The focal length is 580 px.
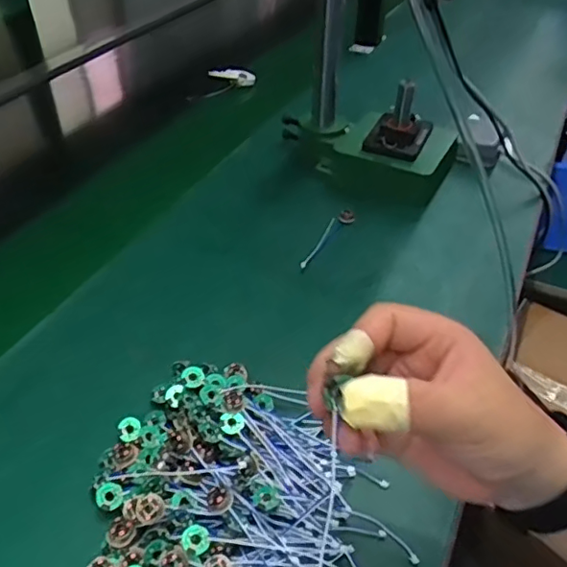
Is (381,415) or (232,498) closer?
(381,415)

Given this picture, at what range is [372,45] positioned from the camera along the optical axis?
1.054 meters

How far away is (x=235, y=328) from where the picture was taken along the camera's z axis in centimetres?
53.1

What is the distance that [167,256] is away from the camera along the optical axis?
0.627 metres

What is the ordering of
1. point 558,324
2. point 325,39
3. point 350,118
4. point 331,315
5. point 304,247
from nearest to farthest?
point 331,315 → point 304,247 → point 325,39 → point 350,118 → point 558,324

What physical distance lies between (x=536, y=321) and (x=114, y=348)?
768 mm

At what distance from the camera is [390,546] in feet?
1.237

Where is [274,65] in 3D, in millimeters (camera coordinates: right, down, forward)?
(-16, -397, 1053)

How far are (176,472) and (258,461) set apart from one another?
57 mm

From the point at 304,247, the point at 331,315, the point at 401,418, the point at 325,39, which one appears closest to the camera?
the point at 401,418

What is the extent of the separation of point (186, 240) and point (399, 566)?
1.324ft

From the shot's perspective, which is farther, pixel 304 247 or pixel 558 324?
pixel 558 324

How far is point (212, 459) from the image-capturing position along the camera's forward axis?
0.397 m

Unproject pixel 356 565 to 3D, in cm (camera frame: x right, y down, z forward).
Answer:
(4.7, 18.0, 36.6)

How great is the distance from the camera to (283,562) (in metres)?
0.362

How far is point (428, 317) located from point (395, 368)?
0.106 ft

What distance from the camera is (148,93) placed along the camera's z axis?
2.597 m

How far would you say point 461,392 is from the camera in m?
0.265

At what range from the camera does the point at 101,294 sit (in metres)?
0.584

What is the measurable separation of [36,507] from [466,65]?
1.503m

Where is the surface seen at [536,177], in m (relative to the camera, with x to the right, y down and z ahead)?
(0.316, -0.133, 0.717)

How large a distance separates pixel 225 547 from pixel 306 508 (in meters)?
0.060

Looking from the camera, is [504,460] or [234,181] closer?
[504,460]
